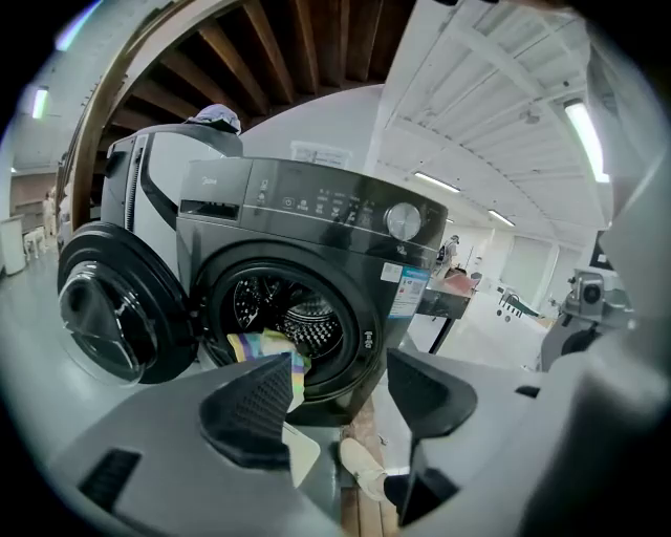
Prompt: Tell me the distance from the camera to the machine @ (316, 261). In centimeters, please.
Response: 27.7 cm

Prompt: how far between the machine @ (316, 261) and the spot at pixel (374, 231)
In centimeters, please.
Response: 11.5 cm

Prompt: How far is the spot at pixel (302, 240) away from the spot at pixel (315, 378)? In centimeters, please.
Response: 37.8 cm

